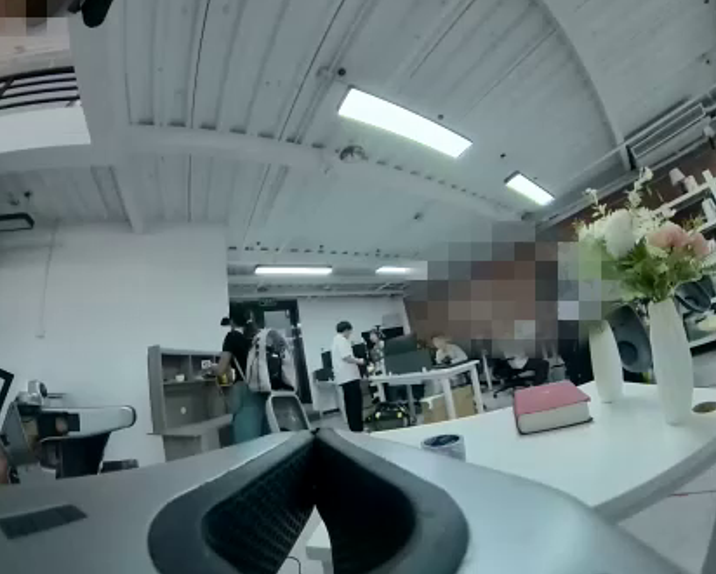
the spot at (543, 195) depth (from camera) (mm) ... 3063
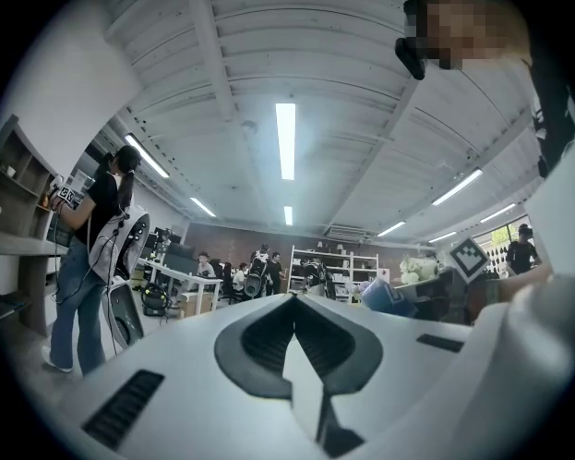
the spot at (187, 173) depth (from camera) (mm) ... 2745
